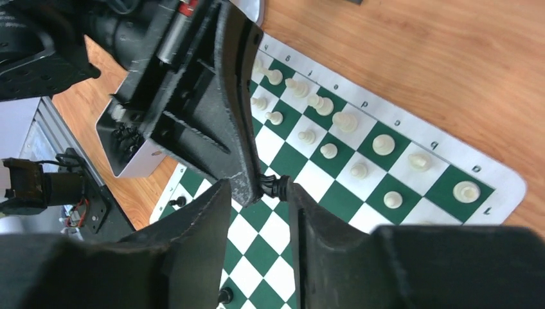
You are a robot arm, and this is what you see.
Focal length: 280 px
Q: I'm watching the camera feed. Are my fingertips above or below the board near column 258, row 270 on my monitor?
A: above
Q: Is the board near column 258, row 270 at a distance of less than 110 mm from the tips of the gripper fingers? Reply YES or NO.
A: NO
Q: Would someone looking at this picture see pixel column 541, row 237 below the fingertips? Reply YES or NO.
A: YES
